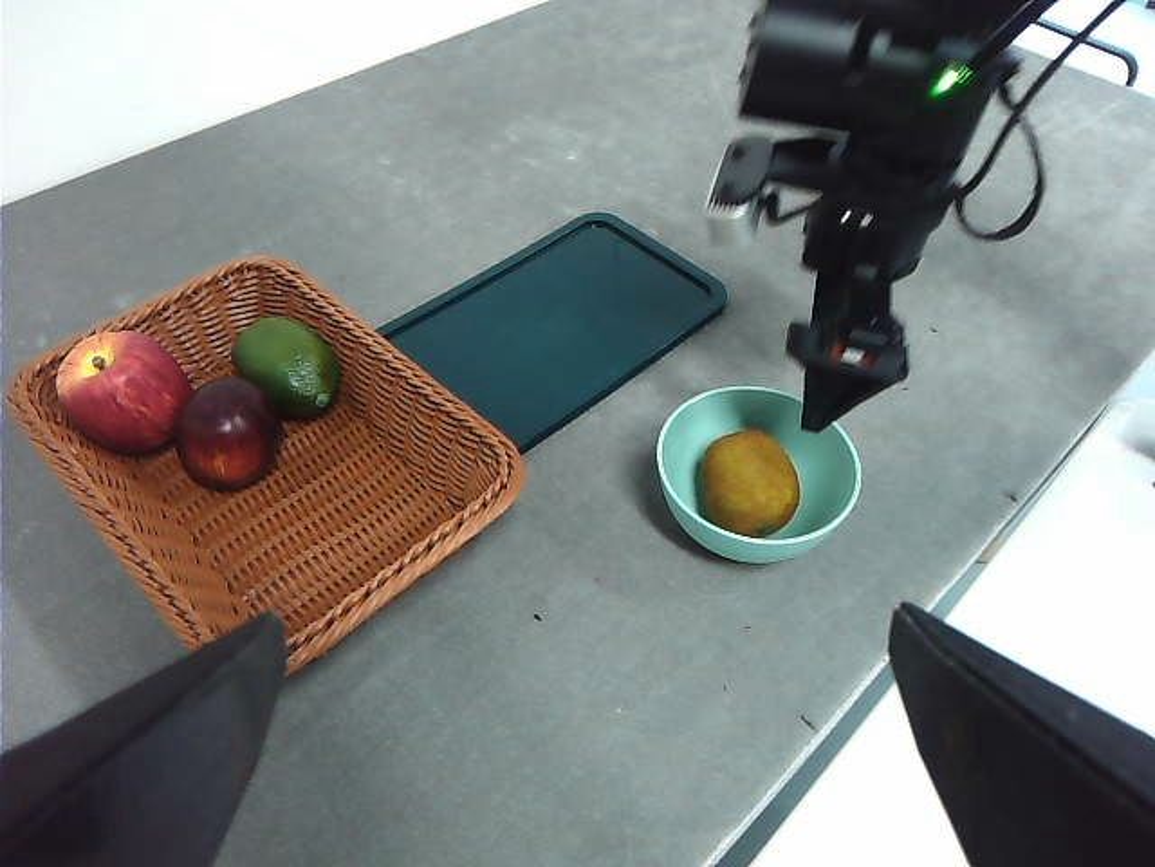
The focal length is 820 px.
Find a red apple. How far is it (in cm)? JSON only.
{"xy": [120, 387], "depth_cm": 48.8}
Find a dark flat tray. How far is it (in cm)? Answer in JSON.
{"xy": [556, 324], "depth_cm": 64.0}
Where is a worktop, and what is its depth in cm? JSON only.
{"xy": [614, 671], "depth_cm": 45.8}
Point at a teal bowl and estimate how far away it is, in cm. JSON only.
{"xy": [822, 461], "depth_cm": 51.9}
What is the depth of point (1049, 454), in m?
0.569
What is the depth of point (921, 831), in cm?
41.4
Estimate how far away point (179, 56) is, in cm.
76.4
